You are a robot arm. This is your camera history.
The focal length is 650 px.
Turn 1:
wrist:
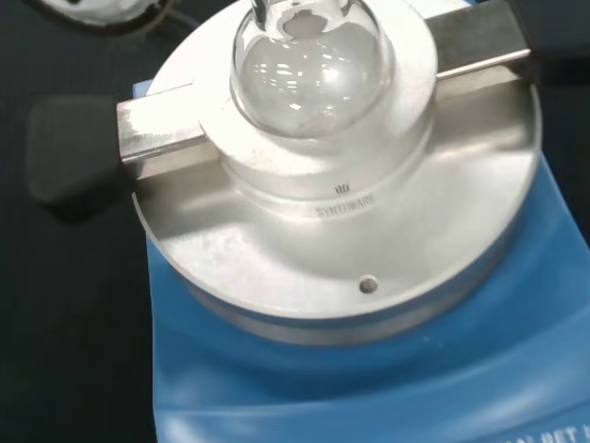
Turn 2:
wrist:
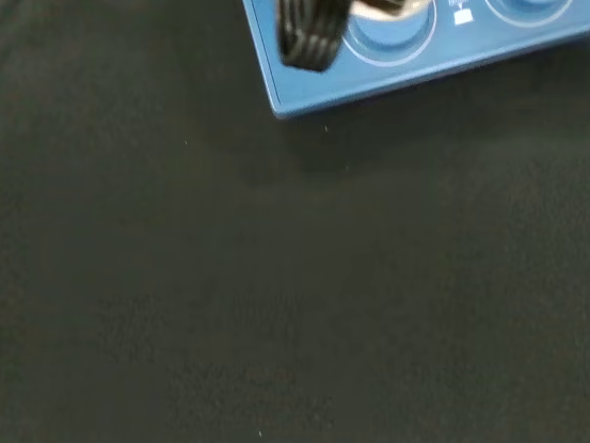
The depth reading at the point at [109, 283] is 29 cm.
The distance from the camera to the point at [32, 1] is 34 cm.
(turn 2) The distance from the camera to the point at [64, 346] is 28 cm.
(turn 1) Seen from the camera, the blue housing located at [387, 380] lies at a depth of 22 cm.
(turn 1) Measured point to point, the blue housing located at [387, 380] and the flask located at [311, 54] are 11 cm apart.
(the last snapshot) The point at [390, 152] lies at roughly 30 cm from the camera.
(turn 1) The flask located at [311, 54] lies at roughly 18 cm from the camera.
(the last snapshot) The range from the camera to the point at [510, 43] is 28 cm.
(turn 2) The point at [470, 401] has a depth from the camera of 26 cm.
